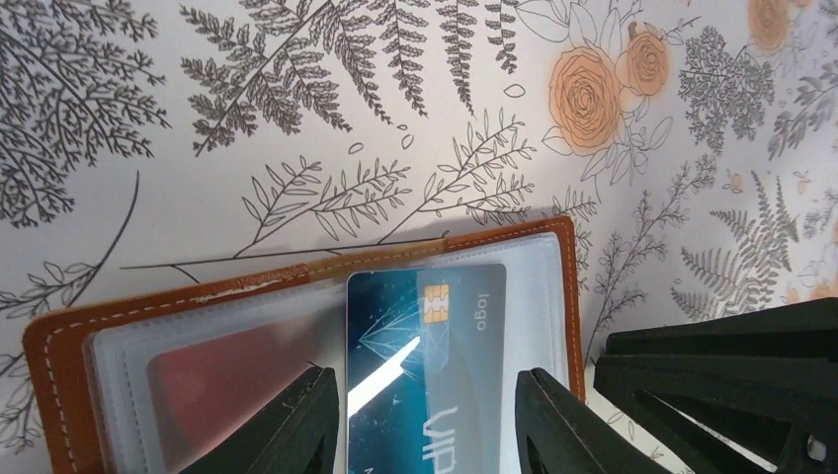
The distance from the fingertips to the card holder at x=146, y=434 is 6.6 centimetres.
